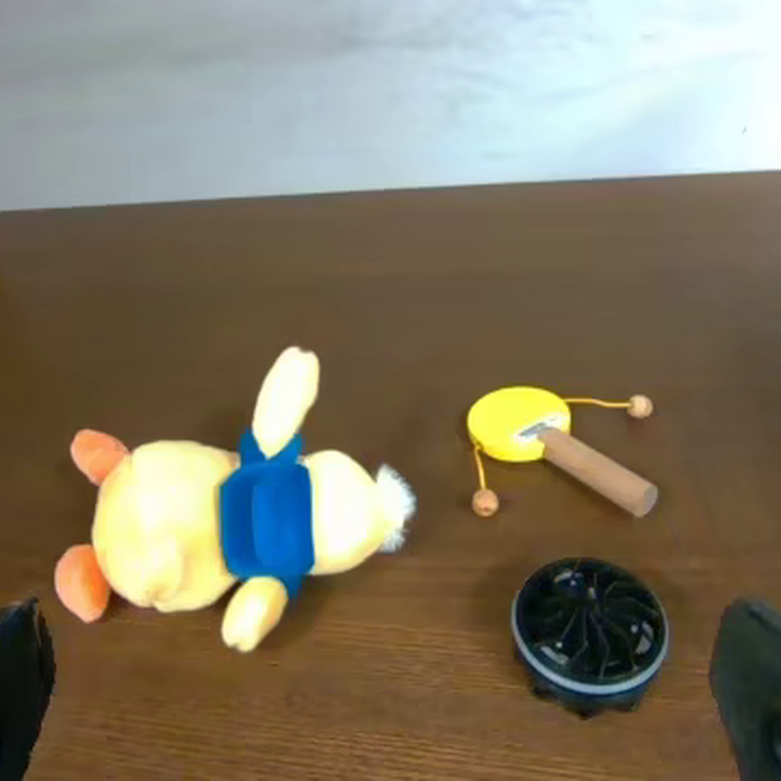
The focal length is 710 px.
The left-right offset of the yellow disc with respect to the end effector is 61 mm right.
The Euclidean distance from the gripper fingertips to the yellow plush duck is 173 mm.
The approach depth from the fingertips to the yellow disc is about 237 mm.
